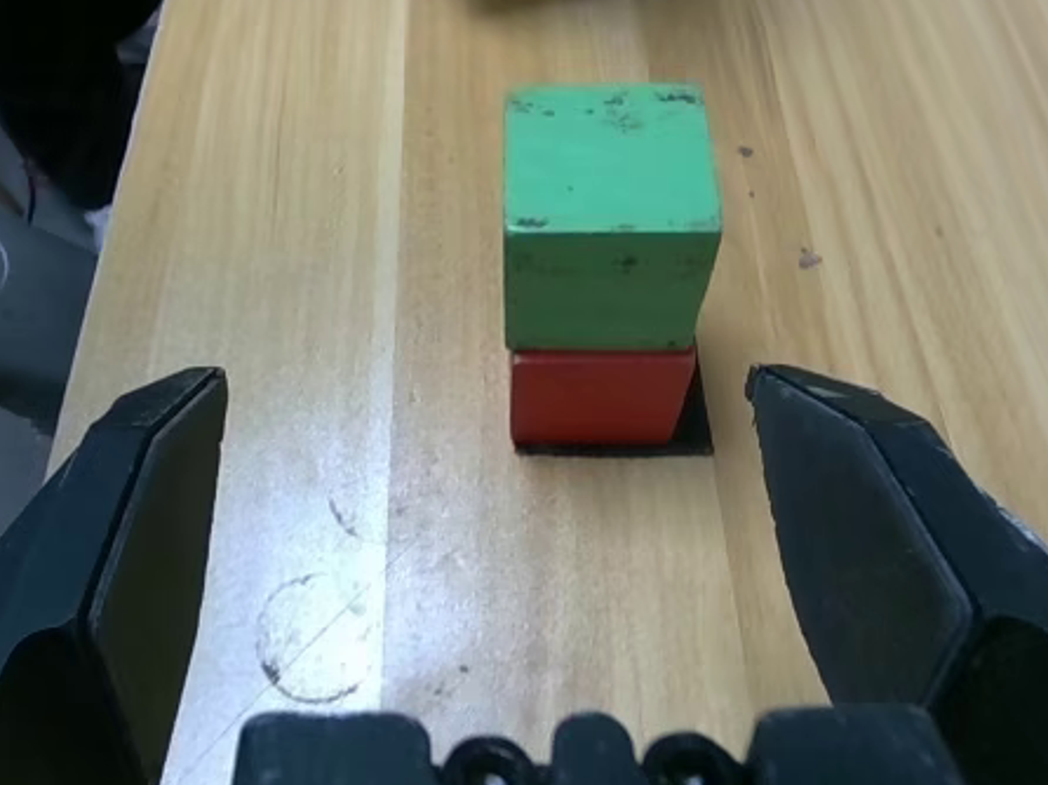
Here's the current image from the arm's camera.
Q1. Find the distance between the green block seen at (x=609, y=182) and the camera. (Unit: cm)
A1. ~17.3 centimeters.

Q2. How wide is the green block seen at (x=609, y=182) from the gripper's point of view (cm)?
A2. ~3.9 centimeters.

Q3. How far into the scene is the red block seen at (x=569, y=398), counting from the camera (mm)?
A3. ~214 millimeters.

